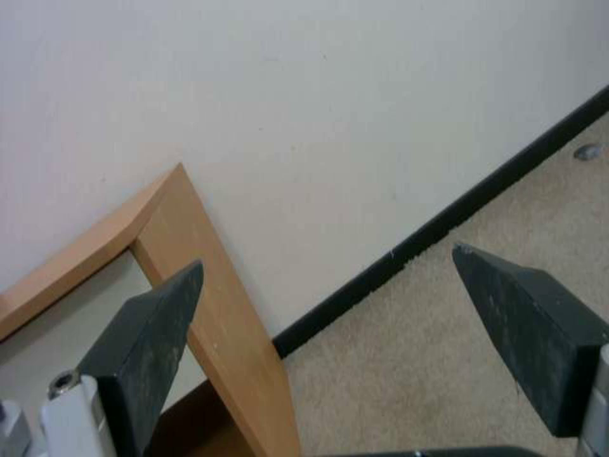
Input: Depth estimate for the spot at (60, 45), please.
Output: Around 56.6 cm
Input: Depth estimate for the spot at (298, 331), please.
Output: Around 83.9 cm
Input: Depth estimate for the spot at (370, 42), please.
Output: Around 71.1 cm
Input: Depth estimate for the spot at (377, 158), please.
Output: Around 78.5 cm
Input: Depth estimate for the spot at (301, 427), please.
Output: Around 65.7 cm
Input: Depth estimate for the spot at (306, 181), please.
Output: Around 75.0 cm
